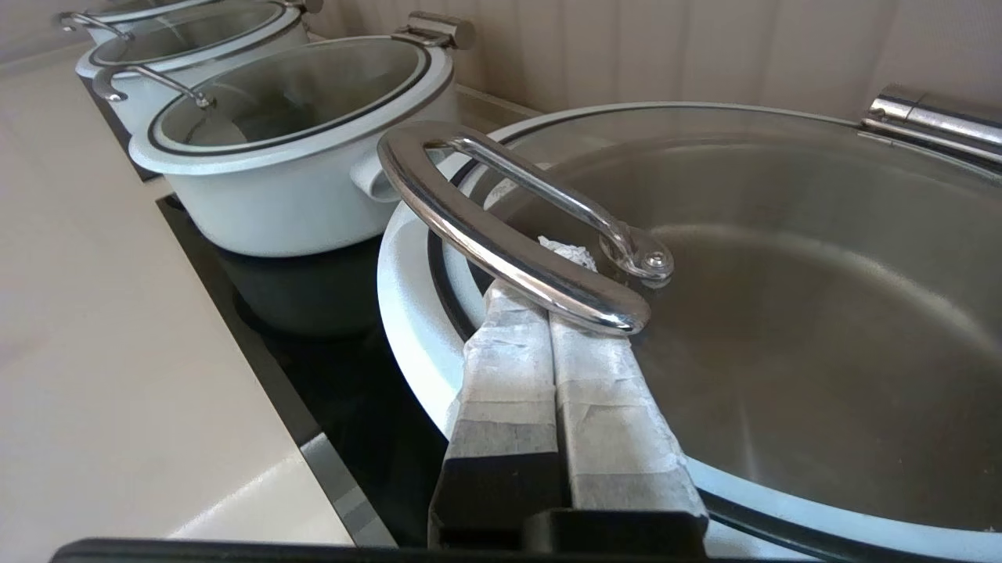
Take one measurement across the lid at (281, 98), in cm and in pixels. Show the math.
Physical size: about 28.7 cm
Edges: (152, 141), (425, 51)
Apparent size = sqrt((425 - 152)^2 + (141 - 51)^2) = 287 px
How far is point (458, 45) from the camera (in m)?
0.590
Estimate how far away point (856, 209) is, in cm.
29.3
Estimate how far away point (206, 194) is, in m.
0.457
